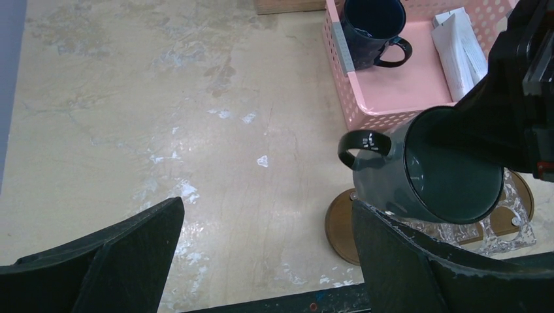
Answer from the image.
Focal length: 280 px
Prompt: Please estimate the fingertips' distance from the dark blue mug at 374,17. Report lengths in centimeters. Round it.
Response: Approx. 41 centimeters.

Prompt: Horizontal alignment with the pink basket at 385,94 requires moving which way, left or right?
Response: Right.

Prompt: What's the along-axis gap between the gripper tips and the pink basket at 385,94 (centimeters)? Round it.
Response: Approx. 30 centimeters.

